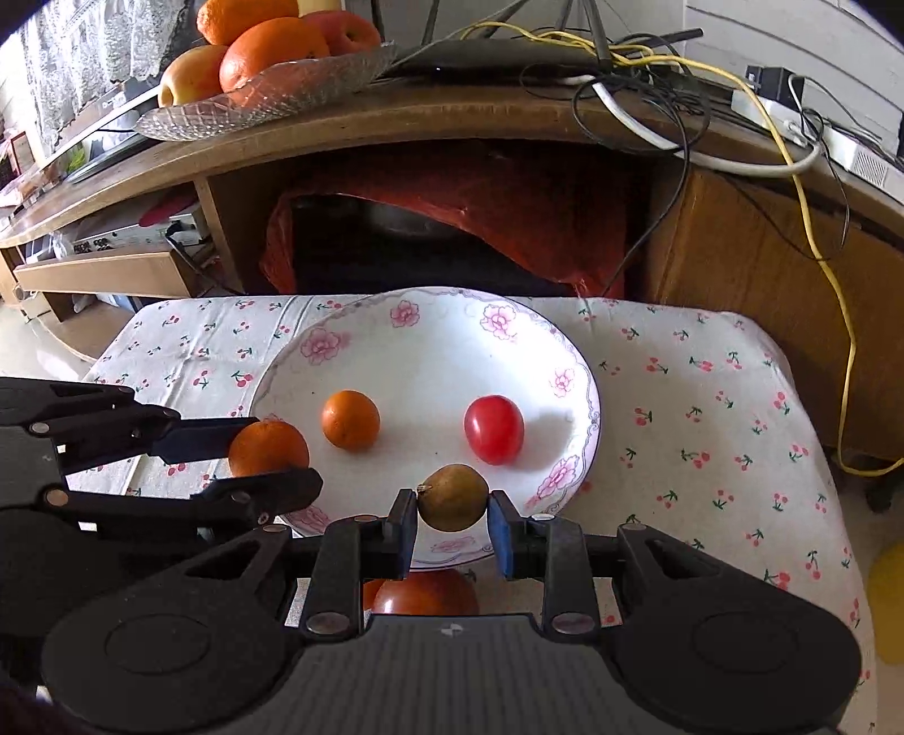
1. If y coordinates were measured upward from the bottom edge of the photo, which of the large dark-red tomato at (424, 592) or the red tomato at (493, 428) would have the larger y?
The red tomato.
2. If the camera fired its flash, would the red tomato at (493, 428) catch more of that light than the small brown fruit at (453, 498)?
No.
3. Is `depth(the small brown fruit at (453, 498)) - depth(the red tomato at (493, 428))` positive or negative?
Negative.
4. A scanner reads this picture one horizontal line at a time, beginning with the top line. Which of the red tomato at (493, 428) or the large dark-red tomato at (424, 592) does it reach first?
The red tomato.
